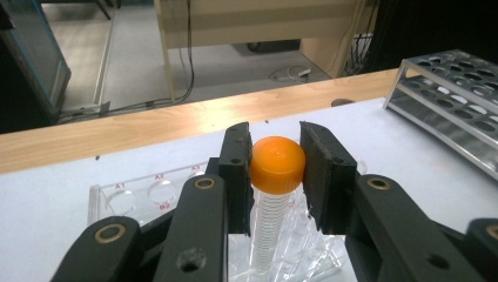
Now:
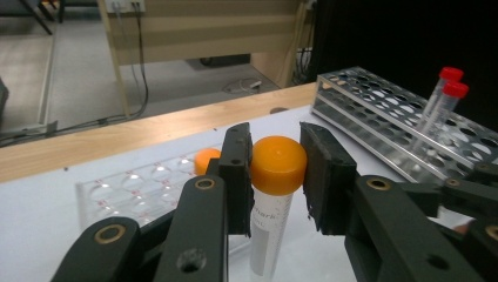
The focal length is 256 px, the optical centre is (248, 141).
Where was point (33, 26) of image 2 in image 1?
[95, 11]
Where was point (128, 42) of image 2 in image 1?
[177, 25]
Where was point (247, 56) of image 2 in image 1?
[296, 43]
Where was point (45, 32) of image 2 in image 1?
[105, 17]
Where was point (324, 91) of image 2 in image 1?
[407, 80]
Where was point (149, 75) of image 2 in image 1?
[196, 60]
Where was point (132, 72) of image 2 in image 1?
[179, 56]
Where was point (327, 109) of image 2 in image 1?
[409, 104]
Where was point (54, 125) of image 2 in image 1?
[107, 105]
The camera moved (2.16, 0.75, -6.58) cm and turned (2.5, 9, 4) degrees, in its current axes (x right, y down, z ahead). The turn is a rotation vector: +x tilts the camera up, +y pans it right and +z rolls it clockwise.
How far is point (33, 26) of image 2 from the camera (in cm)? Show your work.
In image 1: (95, 11)
Lens distortion: small
Without the rotation = (95, 11) rotated by (-2.5, -9, -4) degrees = (29, 24)
Parallax in x = 29 − 33 = -4 px, too small to triangulate
Depth ≈ 271.2 cm
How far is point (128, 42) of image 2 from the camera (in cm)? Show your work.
In image 1: (177, 25)
Lens distortion: small
Without the rotation = (177, 25) rotated by (-2.5, -9, -4) degrees = (125, 39)
Parallax in x = 125 − 128 = -3 px, too small to triangulate
Depth ≈ 128.8 cm
